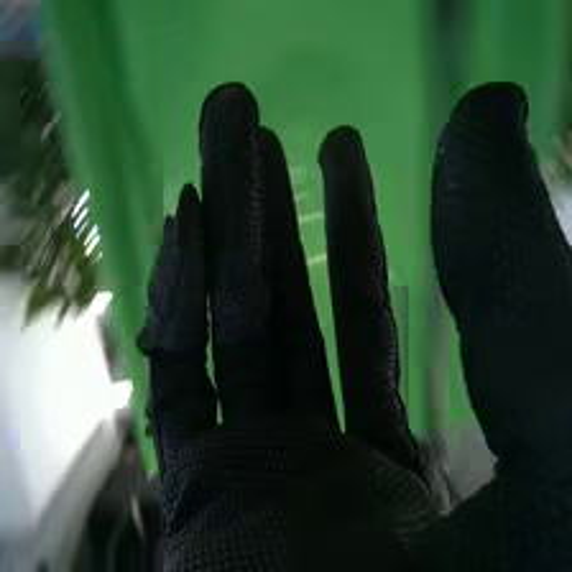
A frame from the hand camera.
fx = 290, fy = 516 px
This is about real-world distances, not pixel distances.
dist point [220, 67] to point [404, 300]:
93.0 centimetres
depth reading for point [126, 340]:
127.8 centimetres
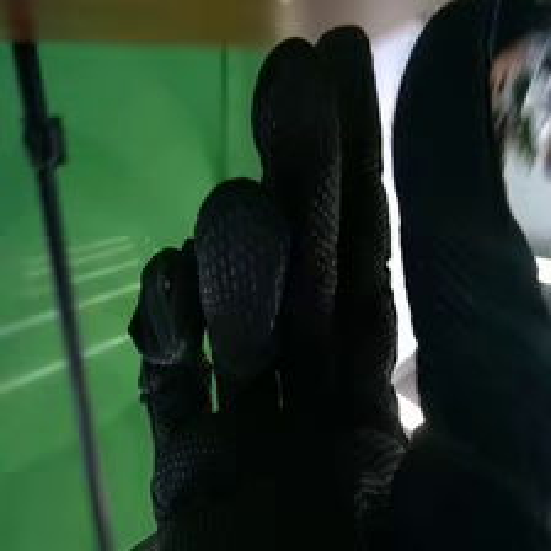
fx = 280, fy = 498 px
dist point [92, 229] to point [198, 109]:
48.7 centimetres
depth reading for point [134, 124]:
105.8 centimetres
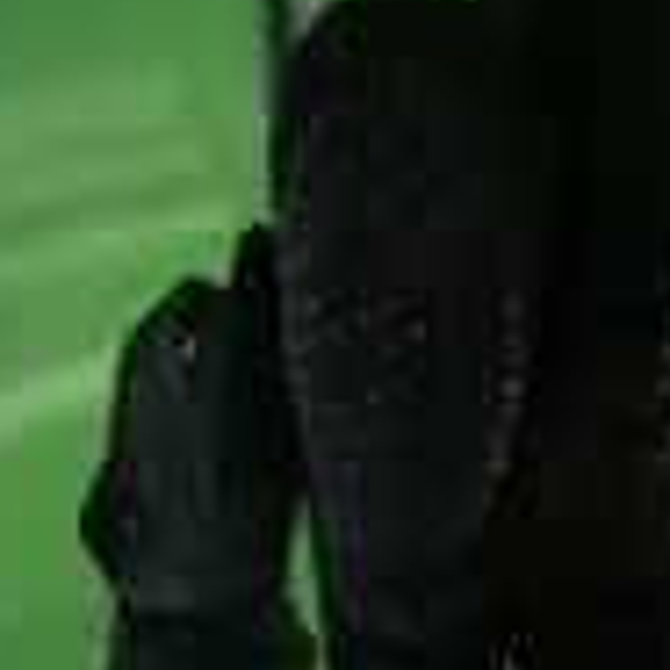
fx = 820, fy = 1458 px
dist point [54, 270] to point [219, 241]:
22.7 centimetres
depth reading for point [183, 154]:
125.4 centimetres
